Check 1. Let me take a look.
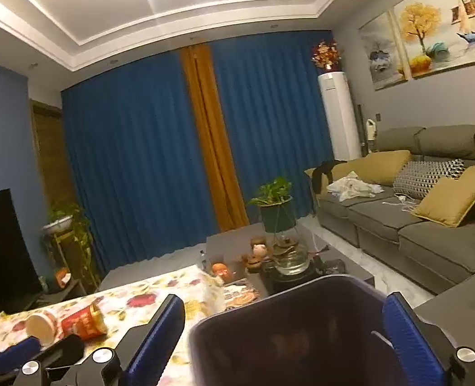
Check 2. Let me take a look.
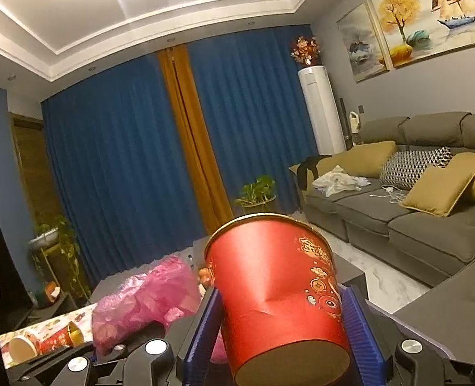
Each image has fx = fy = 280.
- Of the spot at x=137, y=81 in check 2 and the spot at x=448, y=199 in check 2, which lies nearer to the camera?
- the spot at x=448, y=199 in check 2
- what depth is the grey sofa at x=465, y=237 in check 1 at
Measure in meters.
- 0.99 m
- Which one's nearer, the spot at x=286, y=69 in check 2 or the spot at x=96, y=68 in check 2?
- the spot at x=96, y=68 in check 2
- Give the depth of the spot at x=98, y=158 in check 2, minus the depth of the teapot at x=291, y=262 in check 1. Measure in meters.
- 2.03 m
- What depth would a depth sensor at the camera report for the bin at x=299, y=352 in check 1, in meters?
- 0.34 m
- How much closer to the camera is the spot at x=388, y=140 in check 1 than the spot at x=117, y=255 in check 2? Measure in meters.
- 0.65 m
